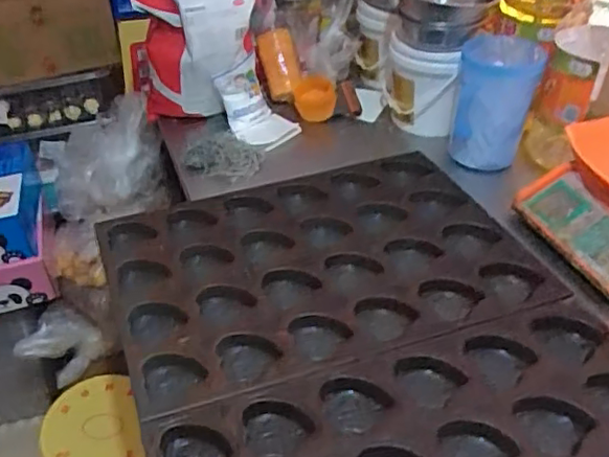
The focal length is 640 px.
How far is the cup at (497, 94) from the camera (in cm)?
114.0
